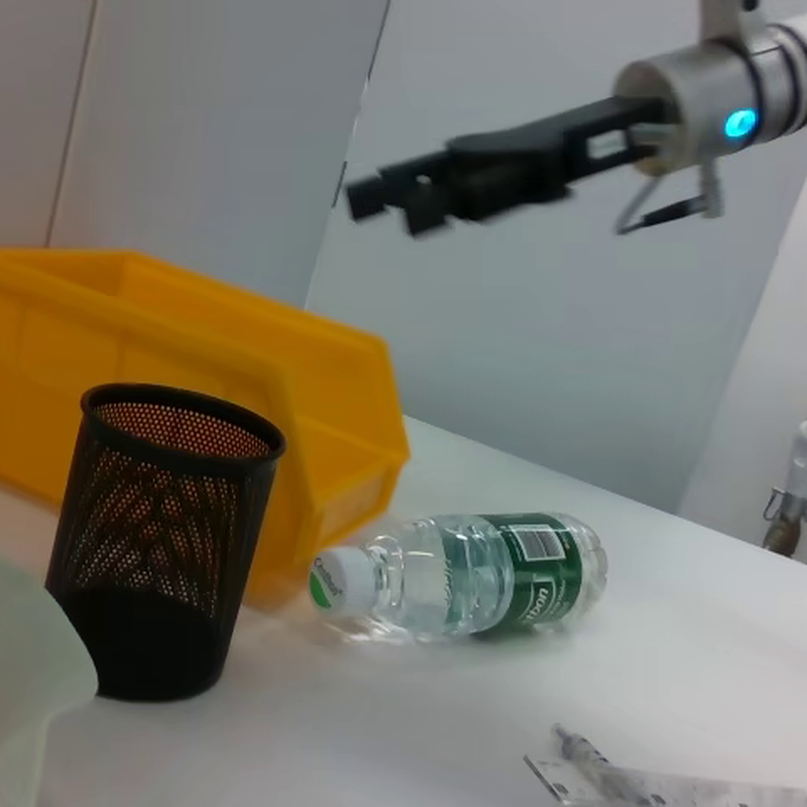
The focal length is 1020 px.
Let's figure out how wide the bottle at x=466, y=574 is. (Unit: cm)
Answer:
5.7 cm.
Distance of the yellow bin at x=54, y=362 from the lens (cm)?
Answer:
52.2 cm.
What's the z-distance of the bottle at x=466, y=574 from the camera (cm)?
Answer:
49.6 cm.
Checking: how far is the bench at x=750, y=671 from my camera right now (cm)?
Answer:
58.8 cm.
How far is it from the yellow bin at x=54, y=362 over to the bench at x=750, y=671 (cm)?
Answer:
42.2 cm.
